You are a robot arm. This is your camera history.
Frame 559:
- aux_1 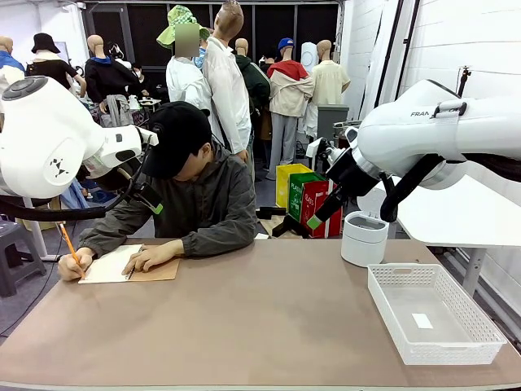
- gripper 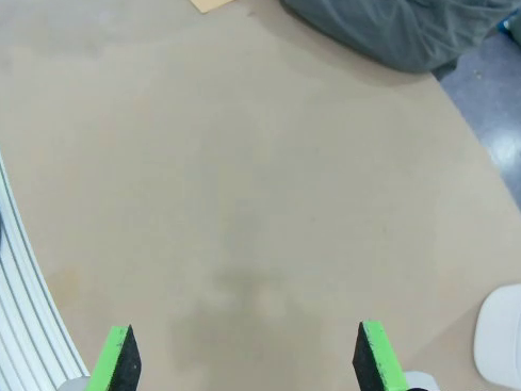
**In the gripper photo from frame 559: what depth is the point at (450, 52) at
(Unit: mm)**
455mm

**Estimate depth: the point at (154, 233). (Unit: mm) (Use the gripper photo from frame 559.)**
435mm

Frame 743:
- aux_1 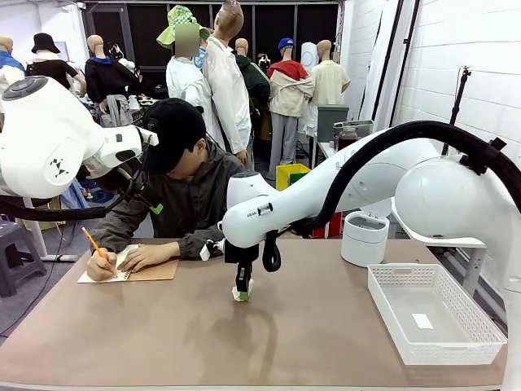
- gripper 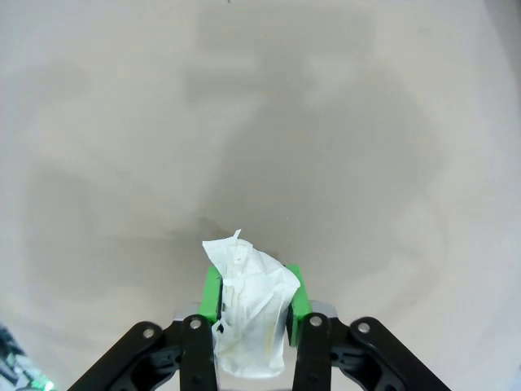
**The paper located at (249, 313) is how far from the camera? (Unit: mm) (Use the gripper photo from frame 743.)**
118mm

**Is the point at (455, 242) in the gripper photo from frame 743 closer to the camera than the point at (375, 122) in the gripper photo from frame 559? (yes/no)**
Yes

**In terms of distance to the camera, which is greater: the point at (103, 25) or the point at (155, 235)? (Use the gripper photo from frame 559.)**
The point at (103, 25)

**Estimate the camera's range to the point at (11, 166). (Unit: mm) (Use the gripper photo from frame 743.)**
139mm

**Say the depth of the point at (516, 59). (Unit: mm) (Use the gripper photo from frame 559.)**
1655mm

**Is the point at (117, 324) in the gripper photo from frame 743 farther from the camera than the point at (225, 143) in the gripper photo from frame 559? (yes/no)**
No

